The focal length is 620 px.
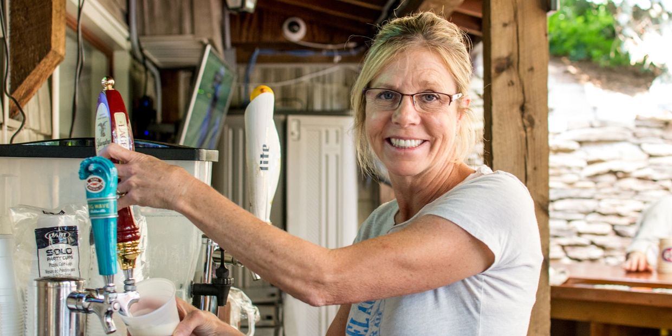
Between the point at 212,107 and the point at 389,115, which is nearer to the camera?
the point at 389,115

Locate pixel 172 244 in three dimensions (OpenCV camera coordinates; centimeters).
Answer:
(-33, 15, 124)

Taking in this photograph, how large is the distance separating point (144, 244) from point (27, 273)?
0.20 meters

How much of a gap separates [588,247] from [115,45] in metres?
5.05

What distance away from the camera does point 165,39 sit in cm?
347

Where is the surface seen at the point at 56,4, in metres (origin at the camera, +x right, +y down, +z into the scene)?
(-0.69, -0.41, 1.53)

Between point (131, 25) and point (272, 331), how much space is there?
218 centimetres

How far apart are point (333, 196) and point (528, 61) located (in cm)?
252

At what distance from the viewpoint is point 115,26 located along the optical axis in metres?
3.22

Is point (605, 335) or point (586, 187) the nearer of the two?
point (605, 335)

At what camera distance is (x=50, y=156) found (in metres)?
1.14

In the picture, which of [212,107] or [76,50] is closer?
[76,50]

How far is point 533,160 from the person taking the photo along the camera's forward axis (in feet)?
6.92

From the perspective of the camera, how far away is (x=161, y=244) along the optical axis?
122cm

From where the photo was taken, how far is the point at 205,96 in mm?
3490

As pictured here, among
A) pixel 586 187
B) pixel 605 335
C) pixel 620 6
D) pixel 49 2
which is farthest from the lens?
pixel 620 6

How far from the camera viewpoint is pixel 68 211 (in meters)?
1.11

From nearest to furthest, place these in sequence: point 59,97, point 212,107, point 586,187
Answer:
point 59,97
point 212,107
point 586,187

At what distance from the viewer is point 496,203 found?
1.03 m

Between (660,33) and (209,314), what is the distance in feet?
30.0

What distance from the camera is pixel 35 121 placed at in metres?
2.08

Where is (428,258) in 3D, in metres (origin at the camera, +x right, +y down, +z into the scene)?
(0.15, 0.14, 0.98)

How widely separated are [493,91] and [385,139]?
970mm
